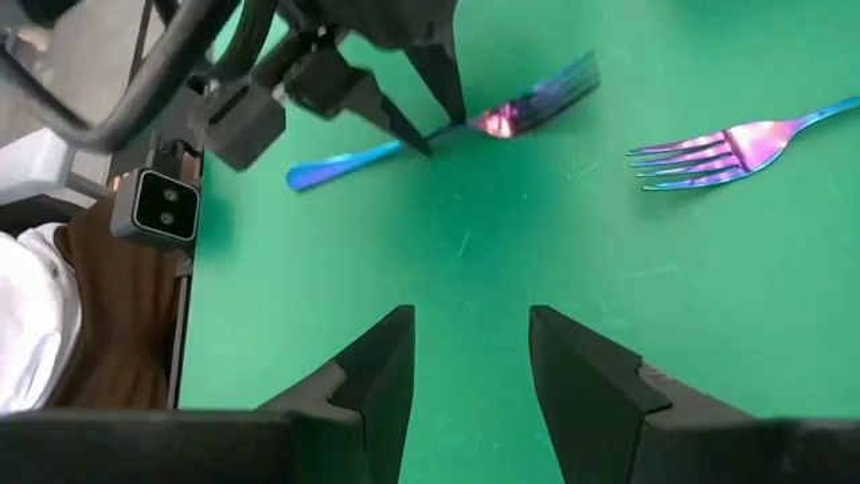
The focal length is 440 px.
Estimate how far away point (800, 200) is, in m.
0.18
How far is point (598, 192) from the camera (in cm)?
21.0
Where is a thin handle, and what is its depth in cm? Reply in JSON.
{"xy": [835, 108], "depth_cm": 17.7}
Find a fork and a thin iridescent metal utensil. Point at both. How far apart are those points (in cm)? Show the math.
Fork: pixel (720, 156), depth ~ 19.1 cm
Thin iridescent metal utensil: pixel (527, 112), depth ~ 23.7 cm
Gap across the image ~ 8.3 cm
Depth gap = 23.7 - 19.1 = 4.6 cm
Straight-line distance = sqrt(gap across the image**2 + depth gap**2) = sqrt(8.3**2 + 4.6**2) = 9.5 cm
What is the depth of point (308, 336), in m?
0.25
